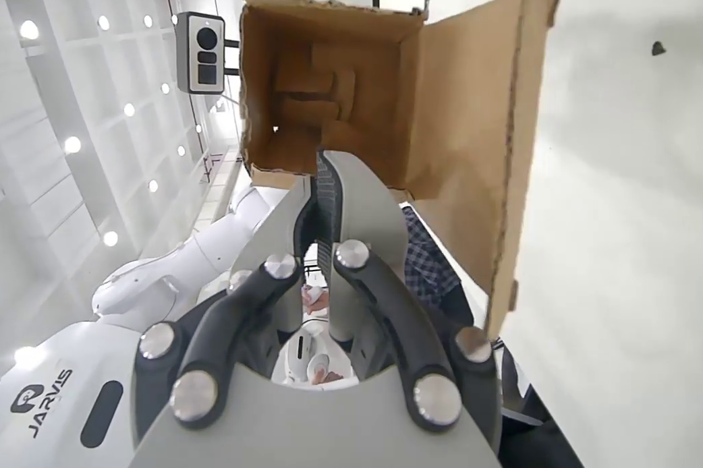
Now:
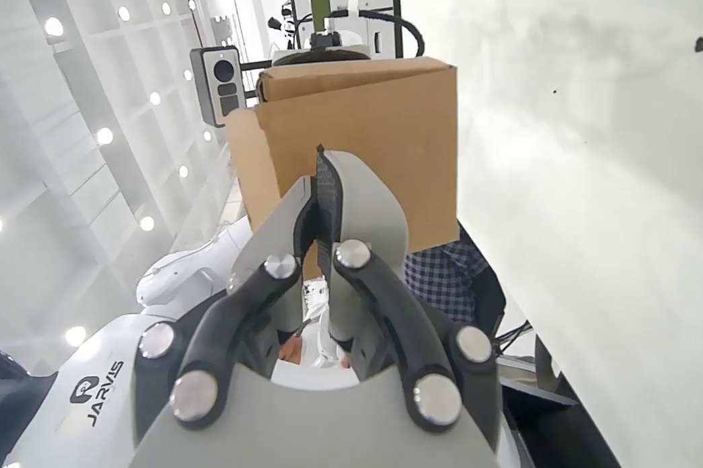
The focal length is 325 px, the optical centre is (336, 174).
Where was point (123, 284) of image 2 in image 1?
[79, 302]
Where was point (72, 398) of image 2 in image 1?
[13, 408]
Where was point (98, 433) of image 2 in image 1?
[39, 444]
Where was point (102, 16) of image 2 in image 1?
[81, 23]
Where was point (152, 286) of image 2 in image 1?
[109, 294]
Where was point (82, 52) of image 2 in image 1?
[56, 58]
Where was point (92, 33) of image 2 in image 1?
[68, 39]
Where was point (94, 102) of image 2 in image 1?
[64, 109]
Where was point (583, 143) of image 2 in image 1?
[549, 143]
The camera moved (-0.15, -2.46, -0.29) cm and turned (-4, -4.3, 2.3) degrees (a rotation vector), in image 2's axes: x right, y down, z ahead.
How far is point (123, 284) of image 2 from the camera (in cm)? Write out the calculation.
Match in image 1: (79, 302)
Lens distortion: too large to triangulate
Depth ≈ 415.0 cm
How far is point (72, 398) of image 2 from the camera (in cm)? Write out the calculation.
Match in image 1: (13, 408)
Lens distortion: too large to triangulate
Depth ≈ 33.7 cm
